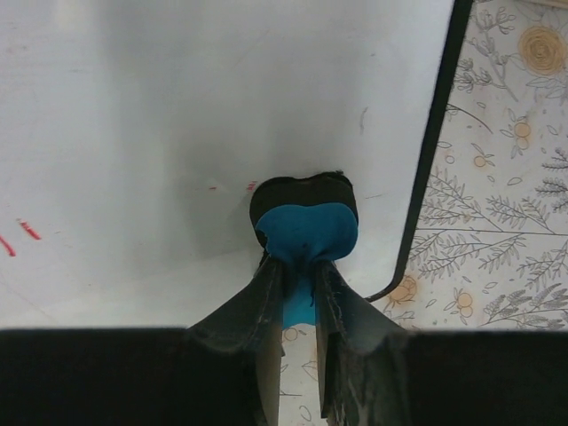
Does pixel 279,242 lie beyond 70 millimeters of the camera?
yes
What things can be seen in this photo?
A whiteboard with a dark edge, a blue and black eraser, a dark gripper and a cloth with a plant pattern are in view.
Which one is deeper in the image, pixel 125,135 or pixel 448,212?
pixel 448,212
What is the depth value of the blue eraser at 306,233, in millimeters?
128
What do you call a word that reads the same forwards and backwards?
It is called a palindrome.
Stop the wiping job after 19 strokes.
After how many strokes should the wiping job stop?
It should stop after 19 strokes.
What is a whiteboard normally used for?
It is used for writing or drawing with markers that can be wiped off.
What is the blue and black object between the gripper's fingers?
It looks like a whiteboard eraser.
